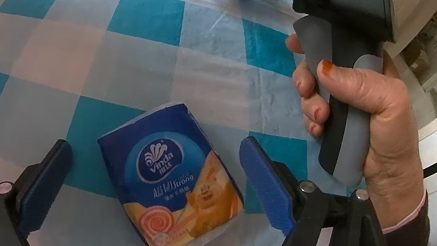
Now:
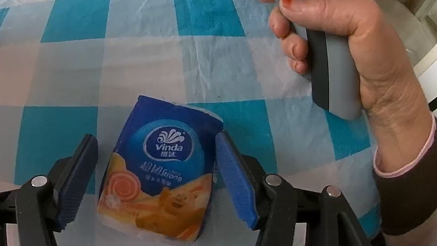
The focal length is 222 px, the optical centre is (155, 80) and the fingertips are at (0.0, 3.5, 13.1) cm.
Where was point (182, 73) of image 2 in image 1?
[247, 101]
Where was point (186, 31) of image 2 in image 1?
[253, 61]
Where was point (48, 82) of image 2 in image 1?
[111, 75]
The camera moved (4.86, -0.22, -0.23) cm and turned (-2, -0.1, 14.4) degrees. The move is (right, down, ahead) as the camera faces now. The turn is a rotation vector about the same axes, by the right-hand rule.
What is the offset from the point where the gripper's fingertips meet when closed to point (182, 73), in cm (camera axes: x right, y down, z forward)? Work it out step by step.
Same point in image 1: (247, 101)
Lens distortion: too large to triangulate
Estimated depth: about 15.1 cm
Right of the camera = (x - centre x) * depth / focal length = (182 - 155) * 15.1 / 222 = 1.8 cm
Down from the camera = (y - centre y) * depth / focal length = (73 - 80) * 15.1 / 222 = -0.5 cm
From the fingertips = (right, down, depth) - fingertips = (1.8, -0.5, 15.1) - (0.0, 3.5, 13.1) = (1.8, -4.0, 2.0) cm
Between the fingers? no
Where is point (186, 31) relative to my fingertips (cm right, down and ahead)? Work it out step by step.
Same point in image 1: (253, 61)
Lens distortion: too large to triangulate
Estimated depth: about 17.0 cm
Right of the camera = (x - centre x) * depth / focal length = (186 - 155) * 17.0 / 222 = 2.4 cm
Down from the camera = (y - centre y) * depth / focal length = (31 - 80) * 17.0 / 222 = -3.8 cm
From the fingertips = (right, down, depth) - fingertips = (2.4, -3.8, 17.0) - (0.0, 3.5, 13.1) = (2.4, -7.3, 3.9) cm
Between the fingers? no
